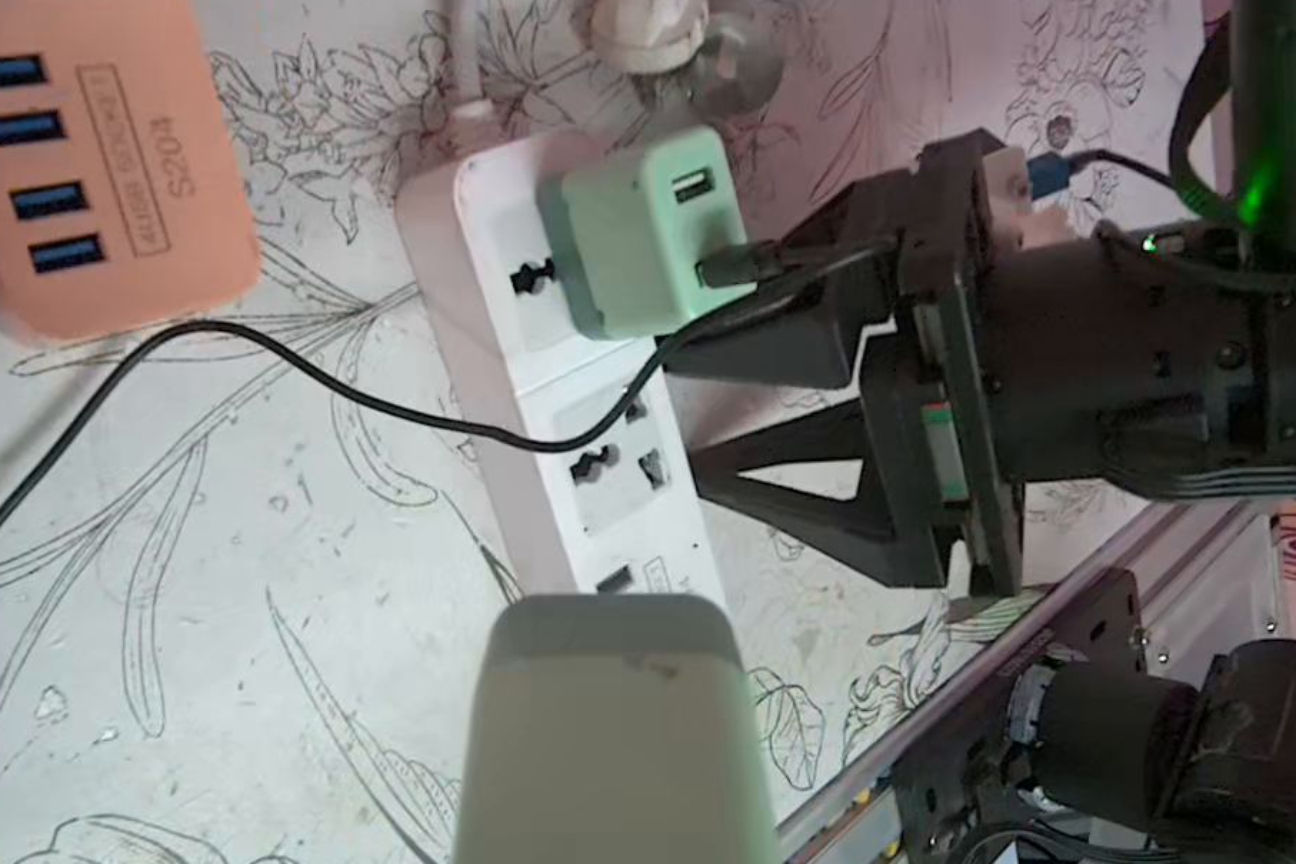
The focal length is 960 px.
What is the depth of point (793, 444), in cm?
30.8
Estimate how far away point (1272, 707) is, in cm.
35.8
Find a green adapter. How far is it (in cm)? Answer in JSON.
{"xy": [643, 212], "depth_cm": 23.6}
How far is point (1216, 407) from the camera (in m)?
0.210
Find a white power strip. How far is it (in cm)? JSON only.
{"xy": [596, 516], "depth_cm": 26.9}
